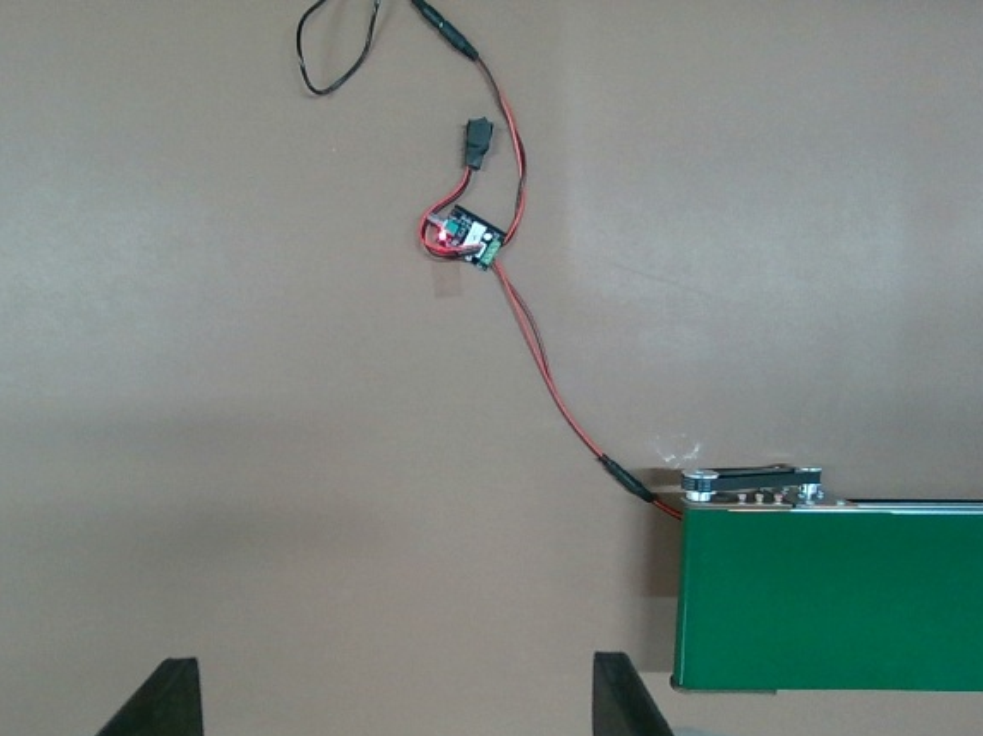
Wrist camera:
<question>Sideways distance, fingertips to the small circuit board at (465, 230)? Round it.</question>
<answer>3 cm to the right</answer>
<question>How far forward must the end effector still travel before its fingertips draw level with the small circuit board? Round it.</question>
<answer>39 cm</answer>
<question>Estimate the vertical offset, in the tool frame, from the end-effector axis to the small circuit board. Round it.</question>
<answer>18 cm up</answer>
